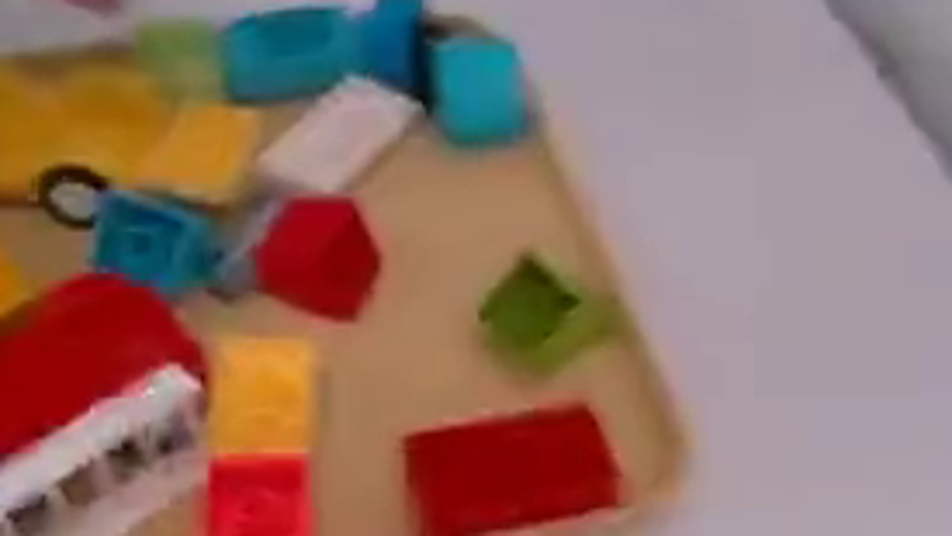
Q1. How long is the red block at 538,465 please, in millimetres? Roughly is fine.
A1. 63

